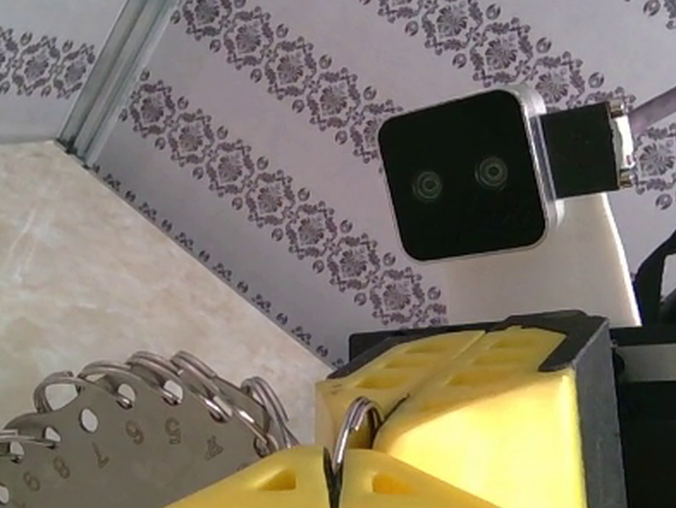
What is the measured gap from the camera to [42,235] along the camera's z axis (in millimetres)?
575

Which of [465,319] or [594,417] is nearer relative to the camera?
[594,417]

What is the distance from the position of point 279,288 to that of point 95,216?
22.4 cm

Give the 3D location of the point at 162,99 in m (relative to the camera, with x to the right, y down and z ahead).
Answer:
(-0.205, -0.181, 0.785)

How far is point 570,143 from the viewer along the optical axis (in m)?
0.171

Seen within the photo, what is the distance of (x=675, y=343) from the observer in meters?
0.161

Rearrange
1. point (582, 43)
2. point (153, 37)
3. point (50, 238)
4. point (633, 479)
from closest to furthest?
point (633, 479)
point (50, 238)
point (582, 43)
point (153, 37)

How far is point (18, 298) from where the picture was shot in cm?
48.8

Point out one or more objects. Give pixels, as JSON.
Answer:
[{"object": "small wire ring", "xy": [346, 426]}, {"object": "curved metal plate", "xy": [76, 483]}]

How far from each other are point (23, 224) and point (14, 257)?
53 millimetres

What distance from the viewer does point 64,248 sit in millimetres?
577

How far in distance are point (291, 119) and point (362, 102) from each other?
8.2 centimetres

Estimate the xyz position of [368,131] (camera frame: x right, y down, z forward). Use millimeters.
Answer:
(33, -130, 717)

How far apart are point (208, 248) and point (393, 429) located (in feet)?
2.344

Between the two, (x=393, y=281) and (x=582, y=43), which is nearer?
(x=582, y=43)

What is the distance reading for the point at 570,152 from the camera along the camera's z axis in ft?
0.562

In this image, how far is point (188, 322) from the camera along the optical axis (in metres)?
0.594

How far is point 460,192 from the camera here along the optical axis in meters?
0.179
